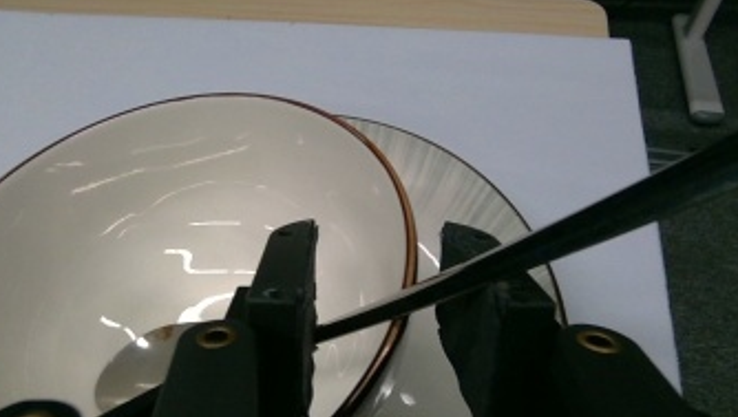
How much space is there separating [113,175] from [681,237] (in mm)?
1181

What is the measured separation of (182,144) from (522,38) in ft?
0.728

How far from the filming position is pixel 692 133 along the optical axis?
4.166 ft

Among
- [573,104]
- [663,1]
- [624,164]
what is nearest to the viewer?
[624,164]

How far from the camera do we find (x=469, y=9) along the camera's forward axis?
362mm

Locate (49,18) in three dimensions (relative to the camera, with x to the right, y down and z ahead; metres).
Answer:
(-0.245, -0.146, 0.353)

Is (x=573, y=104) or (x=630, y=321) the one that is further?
(x=573, y=104)

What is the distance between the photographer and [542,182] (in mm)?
212

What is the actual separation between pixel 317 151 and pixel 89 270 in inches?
3.08

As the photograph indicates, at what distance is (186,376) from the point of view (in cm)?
5.7

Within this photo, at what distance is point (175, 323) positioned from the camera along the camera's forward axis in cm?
15.7

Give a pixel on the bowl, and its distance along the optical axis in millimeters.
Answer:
(138, 248), 147 millimeters

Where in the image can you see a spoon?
(637, 197)

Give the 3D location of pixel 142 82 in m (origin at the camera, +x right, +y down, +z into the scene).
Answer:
(-0.137, -0.076, 0.283)

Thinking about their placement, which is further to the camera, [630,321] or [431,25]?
[431,25]

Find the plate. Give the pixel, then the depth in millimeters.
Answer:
(465, 201), 173 millimeters

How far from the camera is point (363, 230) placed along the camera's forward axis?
0.439 feet

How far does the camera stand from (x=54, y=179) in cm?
12.8

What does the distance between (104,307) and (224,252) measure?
1.60 inches

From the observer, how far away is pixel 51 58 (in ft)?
1.023
